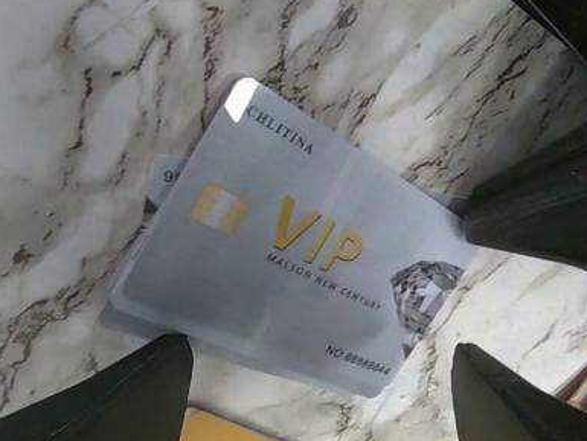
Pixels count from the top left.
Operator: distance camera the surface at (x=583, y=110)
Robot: 15.7 cm
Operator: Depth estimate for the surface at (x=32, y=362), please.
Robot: 14.8 cm
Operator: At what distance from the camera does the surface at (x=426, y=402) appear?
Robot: 20.3 cm
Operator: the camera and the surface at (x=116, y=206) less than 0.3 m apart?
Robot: yes
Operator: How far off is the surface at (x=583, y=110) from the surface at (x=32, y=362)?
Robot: 15.6 cm
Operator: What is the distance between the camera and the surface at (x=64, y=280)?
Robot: 13.9 cm
